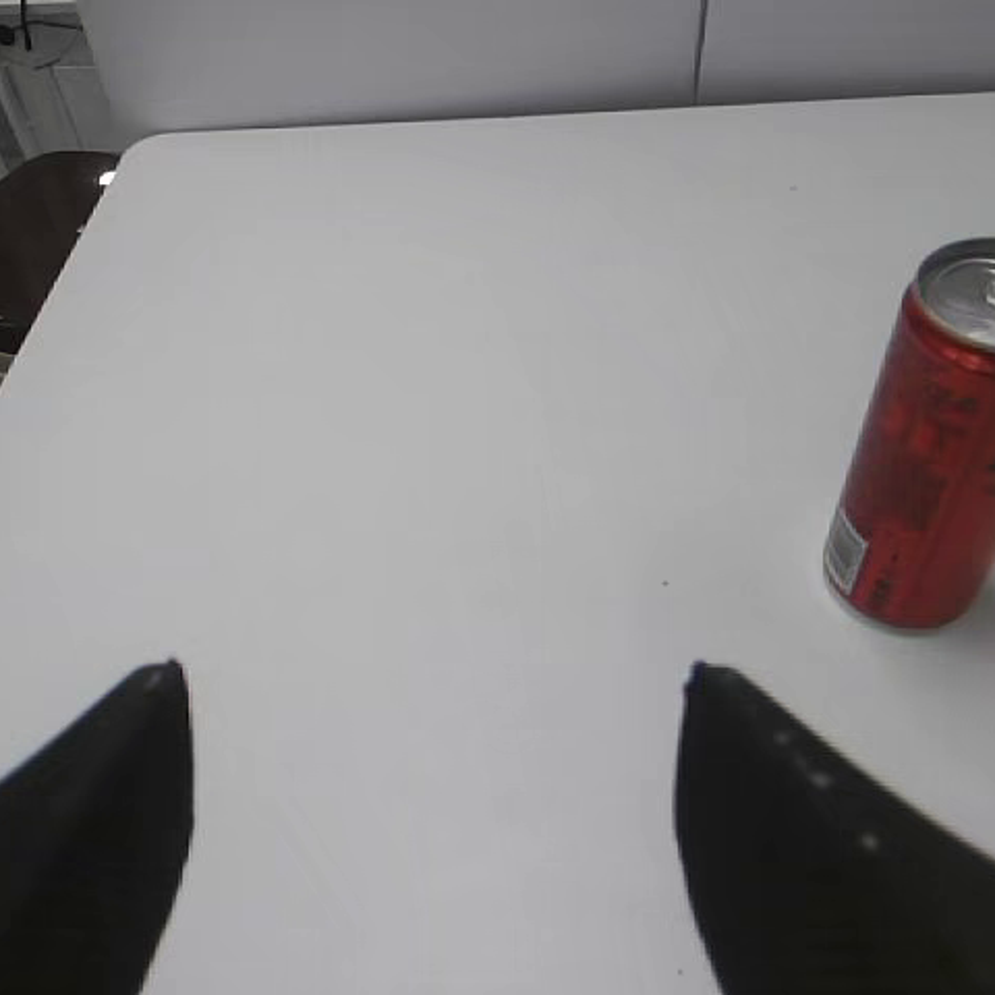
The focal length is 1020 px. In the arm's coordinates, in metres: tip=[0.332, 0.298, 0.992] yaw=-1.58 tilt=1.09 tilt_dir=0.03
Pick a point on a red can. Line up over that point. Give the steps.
Red can: at (973, 394)
Going straight down, the gripper lands: below the picture
Gap right in the picture ~ 0.154 m
Gap up in the picture ~ 0.164 m
Picture right, in the arm's axes = (cos(yaw), sin(yaw)) = (cos(-1.58), sin(-1.58)) = (-0.009, -1.000)
Picture up, in the arm's axes = (-sin(yaw), cos(yaw)) = (1.000, -0.009)
Move = gap right * picture right + gap up * picture up = 0.154 * (-0.009, -1.000) + 0.164 * (1.000, -0.009) = (0.163, -0.155) m
Target = tip + move = (0.332, 0.298) + (0.163, -0.155) = (0.495, 0.143) m
Length of the move = sqrt(0.163**2 + (-0.155)**2) = 0.225 m
Lined up to begin with (within 0.02 m)? 0.225 >= 0.02, so no
